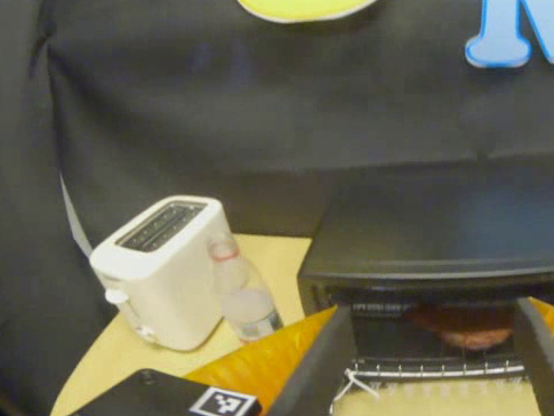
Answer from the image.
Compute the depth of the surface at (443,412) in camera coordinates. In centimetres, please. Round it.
31 cm
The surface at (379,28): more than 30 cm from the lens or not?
yes
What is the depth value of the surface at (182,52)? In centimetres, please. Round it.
61 cm
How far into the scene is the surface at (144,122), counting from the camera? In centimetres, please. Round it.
70 cm
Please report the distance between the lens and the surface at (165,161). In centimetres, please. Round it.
74 cm
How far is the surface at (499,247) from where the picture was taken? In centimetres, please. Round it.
28 cm
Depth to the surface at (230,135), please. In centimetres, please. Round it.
66 cm
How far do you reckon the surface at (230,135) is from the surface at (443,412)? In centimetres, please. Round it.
58 cm
